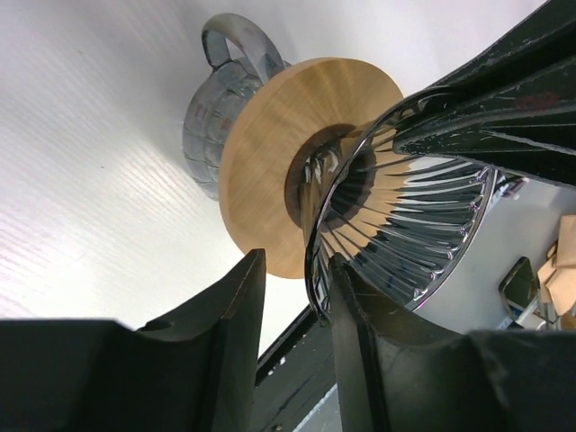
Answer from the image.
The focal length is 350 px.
What's the horizontal offset of the round wooden collar at x=320, y=94 from the tool tip in this view?
11 mm to the right

Along the approach direction, how far must the gripper still advance to reach the round wooden collar at x=320, y=94?
64 mm

